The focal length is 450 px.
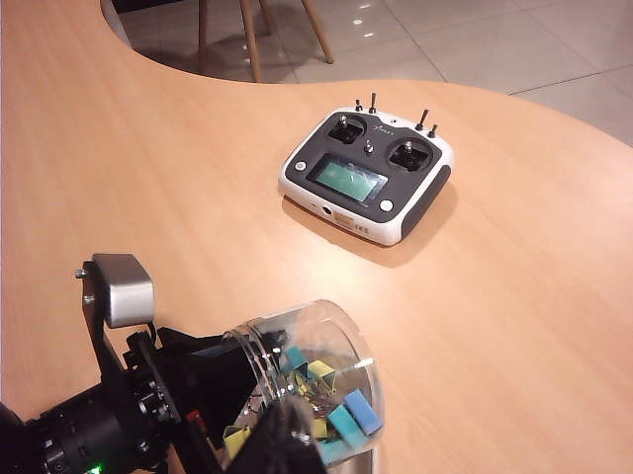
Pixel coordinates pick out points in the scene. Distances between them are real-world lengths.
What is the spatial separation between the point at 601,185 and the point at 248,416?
1.548 ft

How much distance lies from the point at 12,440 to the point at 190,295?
248 mm

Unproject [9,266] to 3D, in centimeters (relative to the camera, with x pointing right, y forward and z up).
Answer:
(-36.9, 53.2, -3.6)

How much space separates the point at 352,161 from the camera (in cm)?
51.5

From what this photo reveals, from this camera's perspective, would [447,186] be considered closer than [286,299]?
No

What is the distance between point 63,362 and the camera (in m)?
0.447

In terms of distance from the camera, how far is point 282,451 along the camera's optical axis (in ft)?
0.260

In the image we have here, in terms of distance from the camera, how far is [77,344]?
0.458 metres

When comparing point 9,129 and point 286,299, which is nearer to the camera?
point 286,299

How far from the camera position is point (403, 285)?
18.26 inches

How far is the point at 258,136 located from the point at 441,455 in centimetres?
45.9

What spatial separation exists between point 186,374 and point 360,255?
0.261 m

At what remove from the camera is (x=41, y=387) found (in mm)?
432

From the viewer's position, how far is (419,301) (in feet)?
1.481

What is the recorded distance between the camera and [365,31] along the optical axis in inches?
89.97

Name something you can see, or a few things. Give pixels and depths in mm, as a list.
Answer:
- white handheld controller (367,177): 499 mm
- clips (344,425): 263 mm

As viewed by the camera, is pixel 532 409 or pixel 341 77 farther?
pixel 341 77

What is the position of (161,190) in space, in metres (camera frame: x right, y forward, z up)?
(-0.209, 0.588, 0.059)
